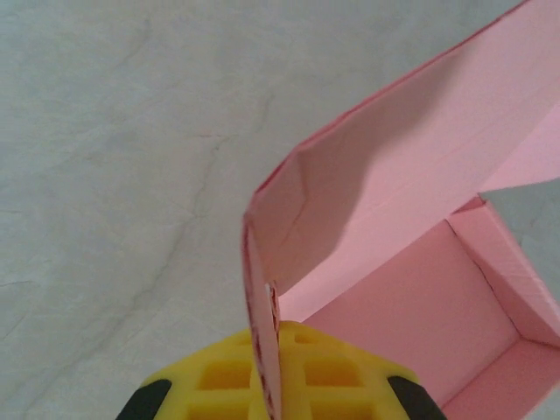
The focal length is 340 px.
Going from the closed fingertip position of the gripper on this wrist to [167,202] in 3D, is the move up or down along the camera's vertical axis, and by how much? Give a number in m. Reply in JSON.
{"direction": "up", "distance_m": 0.042}

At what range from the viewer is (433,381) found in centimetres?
21.6

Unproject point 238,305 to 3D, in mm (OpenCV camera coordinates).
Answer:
(-25, 64, 234)

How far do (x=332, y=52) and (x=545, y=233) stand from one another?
0.752 ft

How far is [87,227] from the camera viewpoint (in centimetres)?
24.9

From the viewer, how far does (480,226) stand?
221 mm

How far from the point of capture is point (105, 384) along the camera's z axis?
0.215m

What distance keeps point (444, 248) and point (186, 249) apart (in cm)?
18.2

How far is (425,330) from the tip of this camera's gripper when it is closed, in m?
0.169

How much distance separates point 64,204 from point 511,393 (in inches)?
12.56

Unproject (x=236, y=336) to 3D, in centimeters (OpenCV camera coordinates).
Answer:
(-0.9, 3.0, 8.2)

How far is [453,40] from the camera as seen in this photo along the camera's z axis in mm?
321

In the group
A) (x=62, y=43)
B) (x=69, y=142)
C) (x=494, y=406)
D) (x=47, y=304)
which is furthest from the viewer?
(x=62, y=43)

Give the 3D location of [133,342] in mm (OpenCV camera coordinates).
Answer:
(-93, 86, 224)

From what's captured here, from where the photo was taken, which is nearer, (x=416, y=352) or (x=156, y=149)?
(x=416, y=352)

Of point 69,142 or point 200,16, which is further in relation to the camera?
point 200,16

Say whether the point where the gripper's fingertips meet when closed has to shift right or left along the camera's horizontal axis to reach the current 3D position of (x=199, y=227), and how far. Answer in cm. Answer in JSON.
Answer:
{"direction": "left", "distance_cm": 5.6}

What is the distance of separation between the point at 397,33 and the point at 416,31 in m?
0.019

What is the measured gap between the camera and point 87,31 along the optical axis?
0.310m

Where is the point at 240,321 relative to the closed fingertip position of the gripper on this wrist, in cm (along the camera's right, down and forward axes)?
(-2.4, 3.9, 13.8)

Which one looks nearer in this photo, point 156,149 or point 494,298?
point 494,298

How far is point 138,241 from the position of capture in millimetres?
246

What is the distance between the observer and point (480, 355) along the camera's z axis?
22.2cm

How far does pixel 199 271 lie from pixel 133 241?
0.053 metres

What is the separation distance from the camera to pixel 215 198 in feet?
0.851

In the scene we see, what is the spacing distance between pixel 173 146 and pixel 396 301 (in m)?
0.201

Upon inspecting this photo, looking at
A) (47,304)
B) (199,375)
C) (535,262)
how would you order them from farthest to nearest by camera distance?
(535,262) → (47,304) → (199,375)
